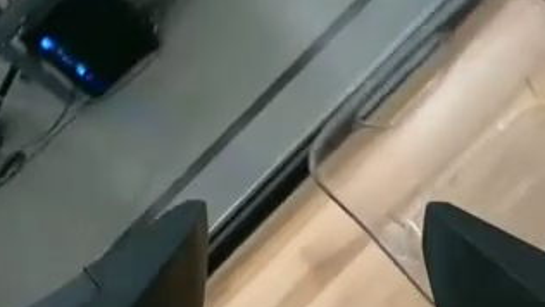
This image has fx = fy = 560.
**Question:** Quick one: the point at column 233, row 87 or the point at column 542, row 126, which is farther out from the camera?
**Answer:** The point at column 233, row 87.

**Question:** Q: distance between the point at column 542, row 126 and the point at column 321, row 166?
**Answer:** ~183 millimeters.

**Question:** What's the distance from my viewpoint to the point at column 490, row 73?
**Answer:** ~443 millimeters.

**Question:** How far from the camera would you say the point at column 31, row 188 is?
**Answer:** ~2890 millimeters.

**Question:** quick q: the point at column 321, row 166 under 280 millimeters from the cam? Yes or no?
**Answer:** No.

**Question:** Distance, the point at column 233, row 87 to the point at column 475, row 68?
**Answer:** ~1916 millimeters.

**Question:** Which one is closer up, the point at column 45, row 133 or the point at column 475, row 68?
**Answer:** The point at column 475, row 68.

